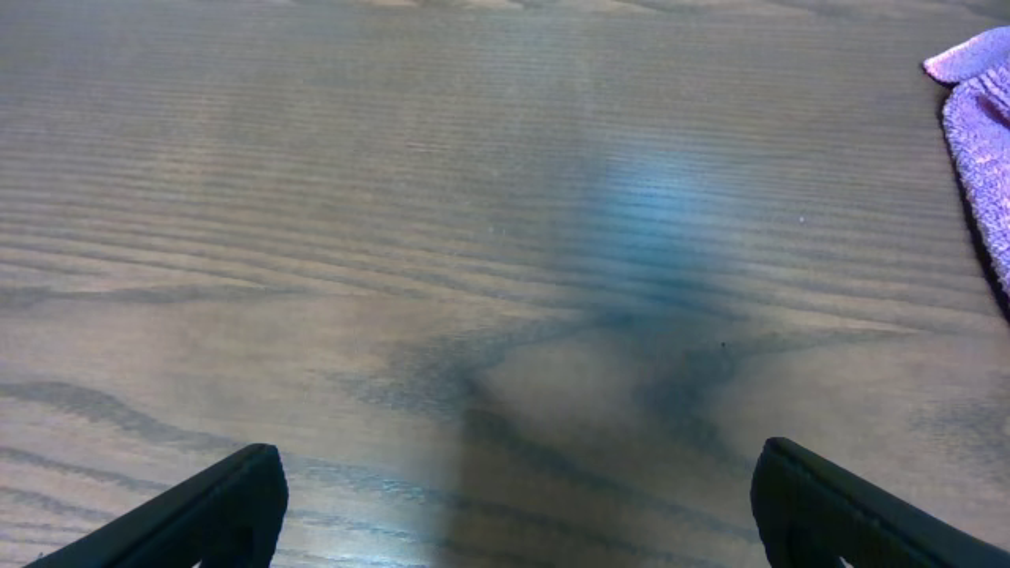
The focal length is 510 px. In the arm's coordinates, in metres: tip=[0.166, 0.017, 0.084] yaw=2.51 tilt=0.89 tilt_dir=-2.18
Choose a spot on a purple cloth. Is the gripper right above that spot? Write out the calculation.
Purple cloth: pixel (969, 65)
Spot straight below the gripper: (513, 493)
Error right in the picture ~ 0.225 m
Error up in the picture ~ 0.198 m
Picture right, in the arm's axes = (cos(yaw), sin(yaw)) = (cos(2.51), sin(2.51)) = (-0.807, 0.590)
Picture up, in the arm's axes = (-sin(yaw), cos(yaw)) = (-0.590, -0.807)
Move = error right * picture right + error up * picture up = 0.225 * (-0.807, 0.590) + 0.198 * (-0.590, -0.807) = (-0.298, -0.027) m
Target = tip + move = (0.166, 0.017) + (-0.298, -0.027) = (-0.132, -0.010) m
Distance to move = sqrt((-0.298)**2 + (-0.027)**2) = 0.299 m
Lined up (within 0.02 m)? 0.299 >= 0.02, so no
